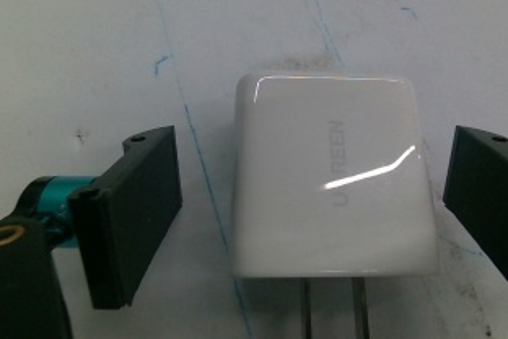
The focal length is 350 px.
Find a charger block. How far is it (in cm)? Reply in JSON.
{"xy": [332, 212], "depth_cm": 7.5}
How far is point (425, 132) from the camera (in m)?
0.116
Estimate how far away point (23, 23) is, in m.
0.119
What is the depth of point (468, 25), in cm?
13.5
